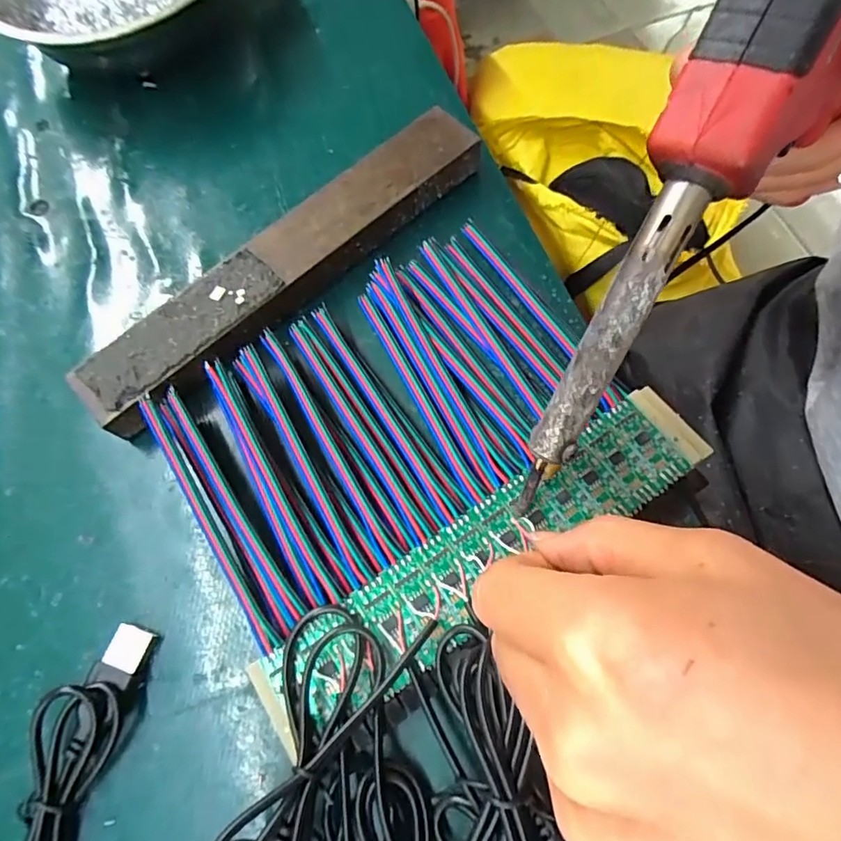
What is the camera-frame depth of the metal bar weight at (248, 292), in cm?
21.7
